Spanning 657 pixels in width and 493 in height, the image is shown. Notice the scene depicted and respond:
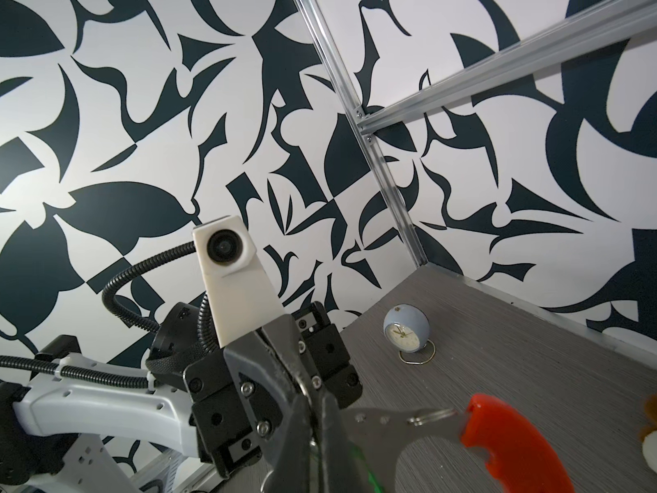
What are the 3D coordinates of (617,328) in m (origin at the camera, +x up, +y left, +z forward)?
(-0.117, -0.441, 0.440)

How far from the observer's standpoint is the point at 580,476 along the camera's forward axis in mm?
335

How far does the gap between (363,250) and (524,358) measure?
443mm

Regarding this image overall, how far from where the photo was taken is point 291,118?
0.678 metres

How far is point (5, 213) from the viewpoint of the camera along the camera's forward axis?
0.527 metres

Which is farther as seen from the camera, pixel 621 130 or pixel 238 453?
pixel 621 130

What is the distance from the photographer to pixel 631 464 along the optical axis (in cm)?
32.4

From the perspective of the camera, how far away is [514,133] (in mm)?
414

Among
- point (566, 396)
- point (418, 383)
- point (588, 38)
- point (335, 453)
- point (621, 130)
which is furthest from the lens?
point (418, 383)

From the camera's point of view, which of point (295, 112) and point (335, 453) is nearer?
point (335, 453)

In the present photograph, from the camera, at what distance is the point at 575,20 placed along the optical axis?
0.275m

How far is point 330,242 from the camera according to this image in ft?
2.552

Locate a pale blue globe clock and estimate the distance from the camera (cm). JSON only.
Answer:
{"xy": [405, 335], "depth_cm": 55.0}

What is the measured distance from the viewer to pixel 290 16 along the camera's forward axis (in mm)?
636

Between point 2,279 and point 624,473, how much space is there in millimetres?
1051

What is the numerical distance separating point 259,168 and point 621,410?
728 millimetres

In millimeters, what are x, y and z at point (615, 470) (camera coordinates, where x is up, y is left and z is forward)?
(-237, -326, 326)

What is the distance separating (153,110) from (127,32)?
138mm
